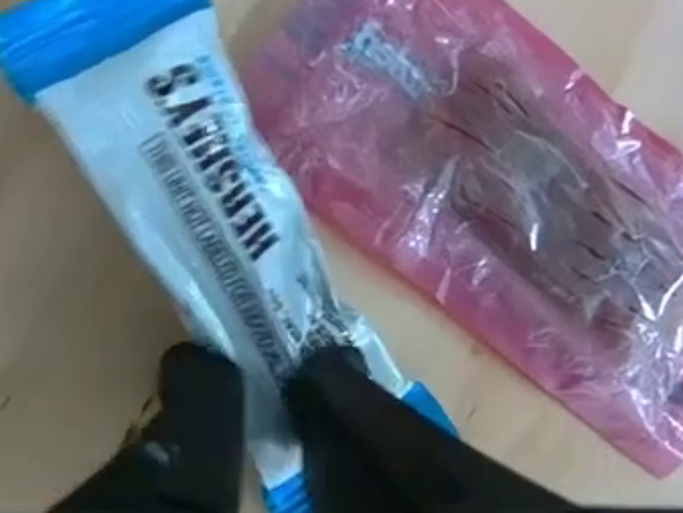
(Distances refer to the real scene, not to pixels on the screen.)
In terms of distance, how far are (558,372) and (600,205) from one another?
3.3cm

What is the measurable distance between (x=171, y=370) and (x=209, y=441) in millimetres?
24

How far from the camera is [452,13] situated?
0.419 ft

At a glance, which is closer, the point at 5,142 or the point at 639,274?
the point at 5,142

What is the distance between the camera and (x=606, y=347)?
133 mm

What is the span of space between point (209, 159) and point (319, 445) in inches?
1.63

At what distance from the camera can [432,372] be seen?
12.0 centimetres

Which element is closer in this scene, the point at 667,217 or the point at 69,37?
the point at 69,37

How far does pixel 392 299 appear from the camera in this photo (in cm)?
11.9

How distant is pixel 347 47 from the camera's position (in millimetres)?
119

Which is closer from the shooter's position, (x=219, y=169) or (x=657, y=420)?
(x=219, y=169)

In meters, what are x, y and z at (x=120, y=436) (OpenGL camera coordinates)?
(-0.035, -0.029, -0.100)

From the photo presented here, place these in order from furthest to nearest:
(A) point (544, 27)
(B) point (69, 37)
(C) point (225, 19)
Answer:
(A) point (544, 27), (C) point (225, 19), (B) point (69, 37)

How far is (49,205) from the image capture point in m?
0.099

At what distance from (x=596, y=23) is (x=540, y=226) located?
43 mm

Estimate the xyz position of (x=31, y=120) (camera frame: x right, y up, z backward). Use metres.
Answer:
(-0.049, 0.022, -0.099)

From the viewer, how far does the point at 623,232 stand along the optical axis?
5.39 inches

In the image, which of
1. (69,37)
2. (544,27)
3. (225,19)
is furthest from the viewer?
(544,27)

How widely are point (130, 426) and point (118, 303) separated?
20 mm

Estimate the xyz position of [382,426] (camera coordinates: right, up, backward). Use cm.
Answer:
(0.4, -2.0, -7.8)

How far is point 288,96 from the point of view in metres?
0.115

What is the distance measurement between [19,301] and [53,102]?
0.110ft

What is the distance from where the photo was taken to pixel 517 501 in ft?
0.209
